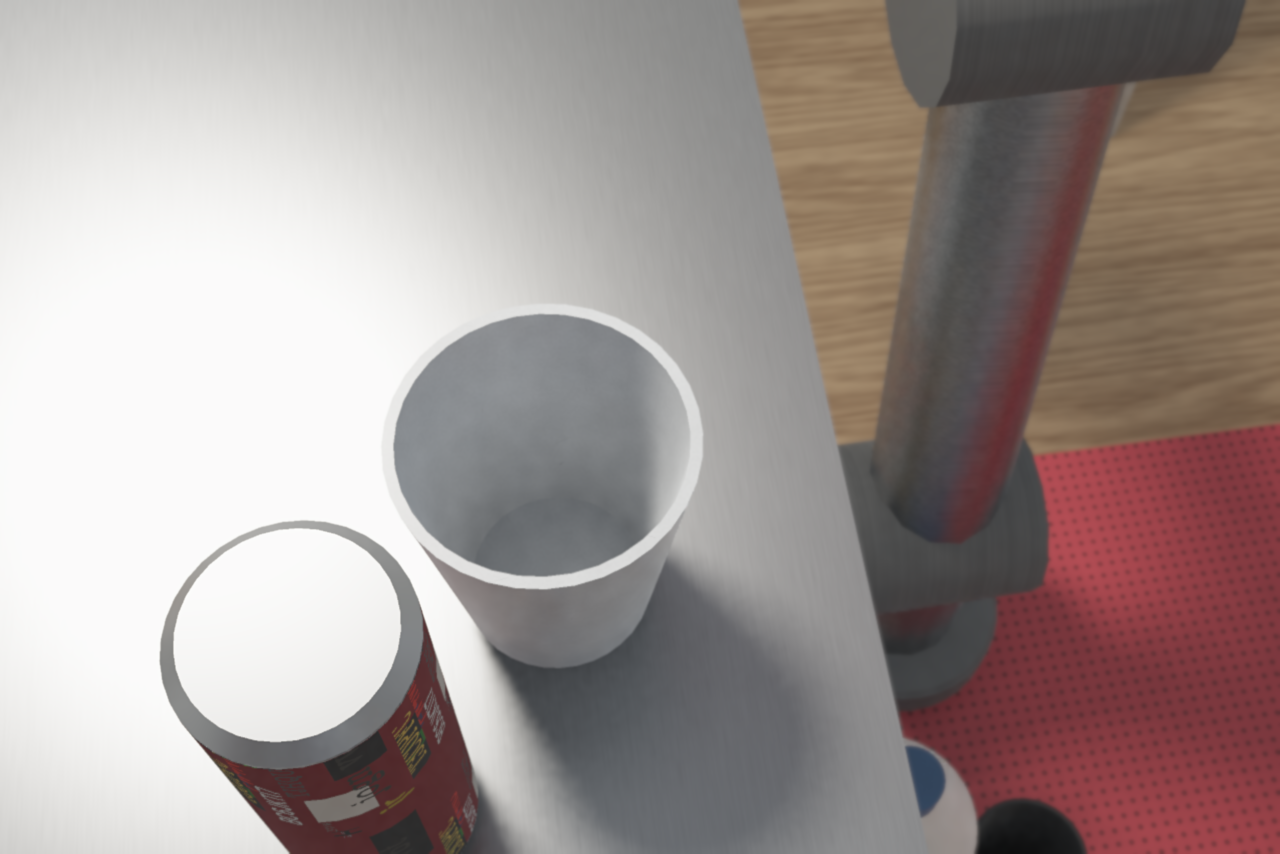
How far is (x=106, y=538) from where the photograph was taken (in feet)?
1.537

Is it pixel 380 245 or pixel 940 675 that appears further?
pixel 940 675

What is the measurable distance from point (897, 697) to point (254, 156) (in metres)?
0.624

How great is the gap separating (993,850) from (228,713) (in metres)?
0.762

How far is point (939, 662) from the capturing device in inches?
40.23

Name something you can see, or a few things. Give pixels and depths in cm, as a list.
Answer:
- can [320,692]: 30.6 cm

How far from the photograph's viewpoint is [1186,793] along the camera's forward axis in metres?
1.017

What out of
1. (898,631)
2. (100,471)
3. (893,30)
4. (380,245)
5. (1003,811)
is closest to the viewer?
(100,471)

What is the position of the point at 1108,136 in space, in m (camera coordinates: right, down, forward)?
(0.198, -0.123, 0.664)

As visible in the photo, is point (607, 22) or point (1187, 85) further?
point (1187, 85)

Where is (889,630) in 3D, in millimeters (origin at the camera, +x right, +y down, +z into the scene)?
(158, 129, 991)

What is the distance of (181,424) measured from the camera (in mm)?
487

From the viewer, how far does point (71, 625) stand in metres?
0.455

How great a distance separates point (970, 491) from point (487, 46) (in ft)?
1.319

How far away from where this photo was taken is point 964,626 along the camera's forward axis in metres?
1.034

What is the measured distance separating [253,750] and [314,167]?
27.9 centimetres

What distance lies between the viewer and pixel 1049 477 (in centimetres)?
112.5

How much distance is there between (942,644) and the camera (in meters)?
1.028
